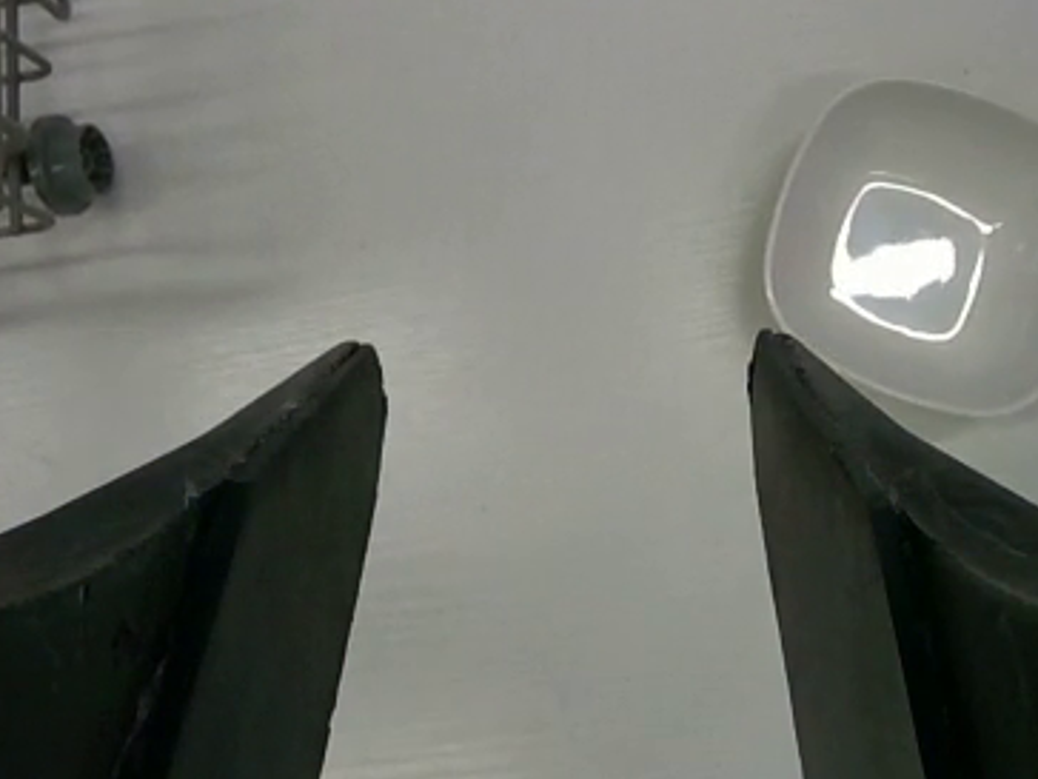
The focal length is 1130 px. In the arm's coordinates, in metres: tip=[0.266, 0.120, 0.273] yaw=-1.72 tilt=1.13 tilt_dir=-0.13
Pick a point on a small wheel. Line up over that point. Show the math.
Small wheel: pixel (69, 164)
Spot straight below the gripper: (631, 460)
Offset right in the image ≈ -0.186 m
Offset up in the image ≈ 0.098 m
Image right, in the arm's axes = (cos(yaw), sin(yaw)) = (cos(-1.72), sin(-1.72)) = (-0.149, -0.989)
Image up, in the arm's axes = (-sin(yaw), cos(yaw)) = (0.989, -0.149)
Move = offset right × image right + offset up × image up = -0.186 × (-0.149, -0.989) + 0.098 × (0.989, -0.149) = (0.125, 0.169) m
Target = tip + move = (0.266, 0.120) + (0.125, 0.169) = (0.391, 0.289) m
Length of the move = √(0.125² + 0.169²) = 0.210 m
Lined up before moving (within 0.02 m)? 0.210 ≥ 0.02, so no
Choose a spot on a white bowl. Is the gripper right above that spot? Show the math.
White bowl: pixel (936, 229)
Spot straight below the gripper: (631, 460)
Offset right in the image ≈ 0.111 m
Offset up in the image ≈ 0.078 m
Image right, in the arm's axes = (cos(yaw), sin(yaw)) = (cos(-1.72), sin(-1.72)) = (-0.149, -0.989)
Image up, in the arm's axes = (-sin(yaw), cos(yaw)) = (0.989, -0.149)
Move = offset right × image right + offset up × image up = 0.111 × (-0.149, -0.989) + 0.078 × (0.989, -0.149) = (0.061, -0.121) m
Target = tip + move = (0.266, 0.120) + (0.061, -0.121) = (0.327, -0.001) m
Length of the move = √(0.061² + (-0.121)²) = 0.136 m
Lined up (within 0.02 m)? 0.136 ≥ 0.02, so no
